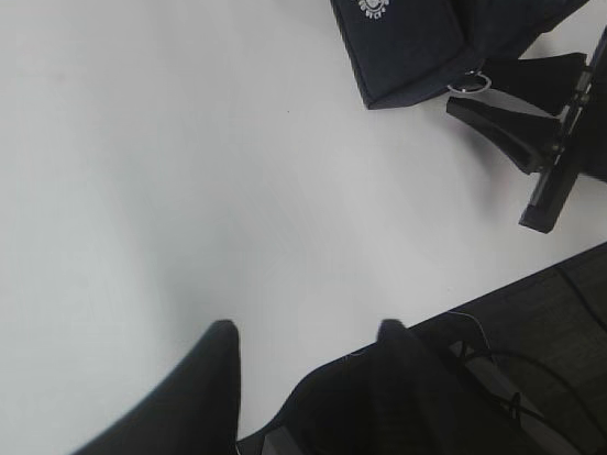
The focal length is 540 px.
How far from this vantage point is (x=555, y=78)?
32.2 cm

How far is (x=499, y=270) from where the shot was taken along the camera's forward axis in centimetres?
43.6

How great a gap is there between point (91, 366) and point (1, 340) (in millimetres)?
60

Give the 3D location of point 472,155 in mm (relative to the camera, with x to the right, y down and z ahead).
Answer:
(135, -58, 433)

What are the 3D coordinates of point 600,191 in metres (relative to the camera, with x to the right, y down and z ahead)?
(0.246, -0.030, 0.454)

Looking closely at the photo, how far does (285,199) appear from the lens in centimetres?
40.3

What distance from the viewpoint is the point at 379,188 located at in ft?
1.370

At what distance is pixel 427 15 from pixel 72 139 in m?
0.248

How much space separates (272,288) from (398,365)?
1.002 ft

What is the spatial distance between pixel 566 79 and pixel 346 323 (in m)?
0.220

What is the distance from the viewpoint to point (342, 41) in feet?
1.359

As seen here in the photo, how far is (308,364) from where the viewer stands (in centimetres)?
40.4

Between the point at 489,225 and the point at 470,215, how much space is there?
18 millimetres

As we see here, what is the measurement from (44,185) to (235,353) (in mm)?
310

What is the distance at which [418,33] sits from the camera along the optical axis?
326 millimetres

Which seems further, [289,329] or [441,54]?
[289,329]

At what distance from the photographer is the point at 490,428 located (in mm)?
79

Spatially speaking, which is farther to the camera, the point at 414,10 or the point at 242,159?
the point at 242,159

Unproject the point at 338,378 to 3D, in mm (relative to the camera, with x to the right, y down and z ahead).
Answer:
(26, 113, 409)

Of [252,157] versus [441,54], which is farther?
[252,157]

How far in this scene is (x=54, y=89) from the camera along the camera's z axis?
1.224 feet
